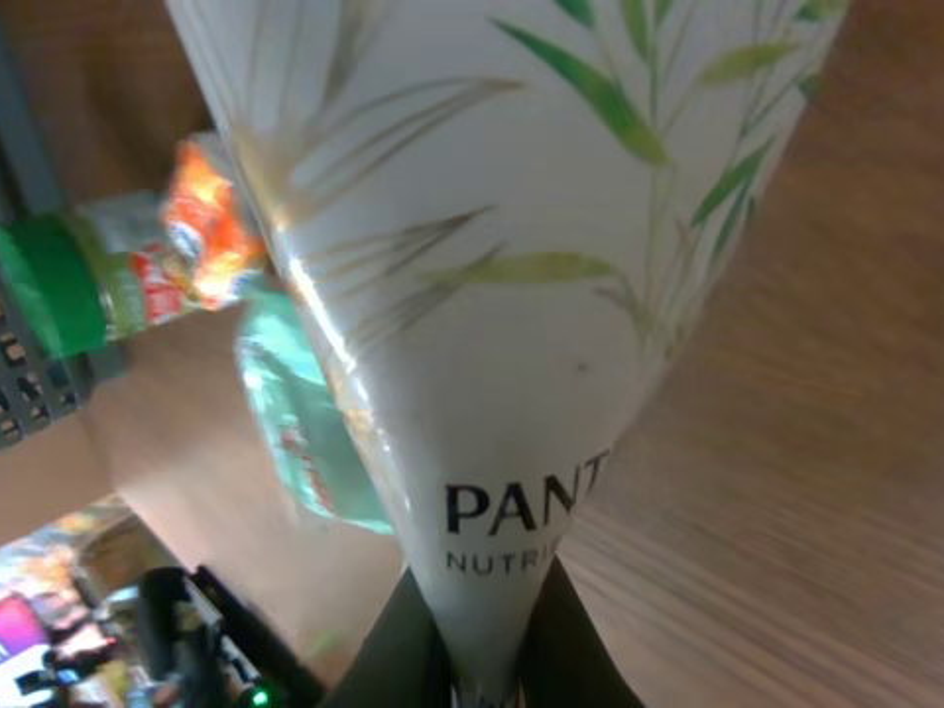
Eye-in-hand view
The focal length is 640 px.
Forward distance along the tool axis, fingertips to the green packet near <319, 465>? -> The green packet near <319, 465> lies ahead of the gripper tips, along the gripper axis, by 131 mm.
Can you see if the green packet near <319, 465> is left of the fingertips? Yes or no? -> yes
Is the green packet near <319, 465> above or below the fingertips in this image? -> The green packet near <319, 465> appears above the fingertips in the image.
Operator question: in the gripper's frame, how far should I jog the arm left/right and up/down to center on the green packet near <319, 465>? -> The in-plane displacement from the gripper axis to the green packet near <319, 465> amounts to 61 mm to the left and 69 mm down.
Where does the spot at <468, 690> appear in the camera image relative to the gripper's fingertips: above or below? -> The spot at <468, 690> appears below the gripper's fingertips in the camera image.
